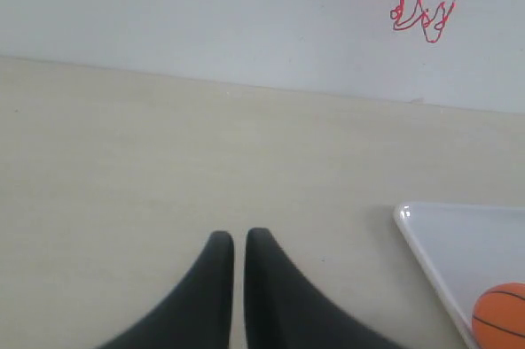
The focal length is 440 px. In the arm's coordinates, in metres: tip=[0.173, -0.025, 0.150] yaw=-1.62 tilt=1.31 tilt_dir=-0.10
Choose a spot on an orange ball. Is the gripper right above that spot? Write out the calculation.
Orange ball: pixel (500, 325)
Where the gripper would land: below the image
Gap right in the image ≈ 0.204 m
Gap up in the image ≈ 0.103 m
Image right, in the arm's axes = (cos(yaw), sin(yaw)) = (cos(-1.62), sin(-1.62)) = (-0.049, -0.999)
Image up, in the arm's axes = (-sin(yaw), cos(yaw)) = (0.999, -0.049)
Move = gap right * image right + gap up * image up = 0.204 * (-0.049, -0.999) + 0.103 * (0.999, -0.049) = (0.093, -0.209) m
Goal = tip + move = (0.173, -0.025) + (0.093, -0.209) = (0.266, -0.234) m
Distance to move = sqrt(0.093^2 + (-0.209)^2) = 0.229 m
Lined up (within 0.02 m)? 0.229 >= 0.02, so no
